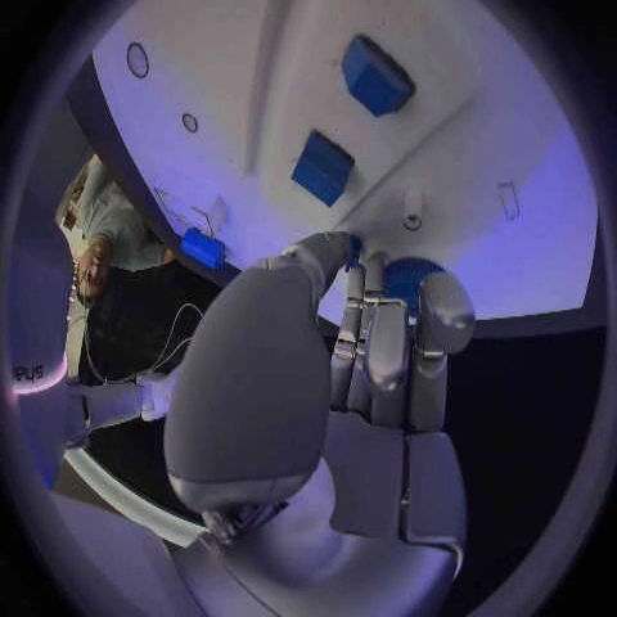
Q: Find the depth of the spot at (341, 160).
[1] 12.1 cm
[2] 1.8 cm
[3] 6.5 cm
[4] 3.4 cm
A: 3
Q: How far does the spot at (334, 115) lie from the point of view of this shot?
[1] 5.3 cm
[2] 3.2 cm
A: 1
Q: How far is the spot at (274, 217) located from the spot at (197, 134)?
[1] 13.2 cm
[2] 8.0 cm
A: 2
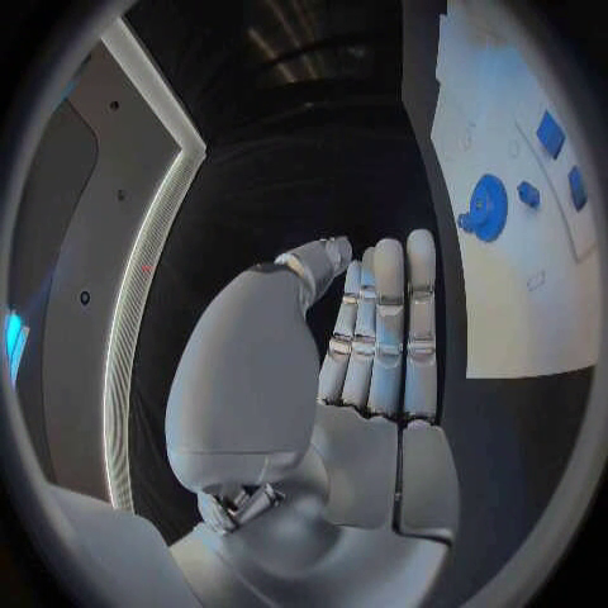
Q: Find the depth of the spot at (196, 141).
[1] 47.9 cm
[2] 102.6 cm
[3] 471.0 cm
[4] 219.8 cm
A: 2
Q: How far does the spot at (184, 147) lie from the point of view of this shot?
[1] 96.7 cm
[2] 436.1 cm
[3] 205.3 cm
A: 1
Q: How far is the spot at (196, 141) located from the spot at (184, 147)?
[1] 25.1 cm
[2] 5.9 cm
[3] 51.7 cm
[4] 12.2 cm
A: 4
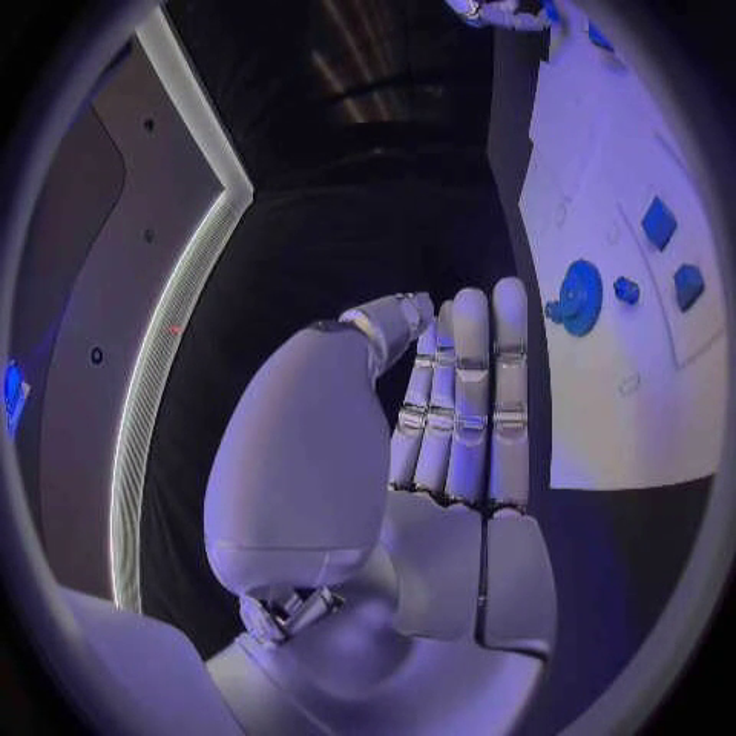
Q: Find the depth of the spot at (224, 250).
[1] 62.2 cm
[2] 107.6 cm
A: 2
Q: How far does the spot at (558, 333) lie from the point of view of this shot?
[1] 10.4 cm
[2] 35.3 cm
[3] 19.2 cm
[4] 65.0 cm
A: 3
Q: How far is the spot at (554, 312) located from the spot at (226, 230)?
[1] 162.5 cm
[2] 230.9 cm
A: 1
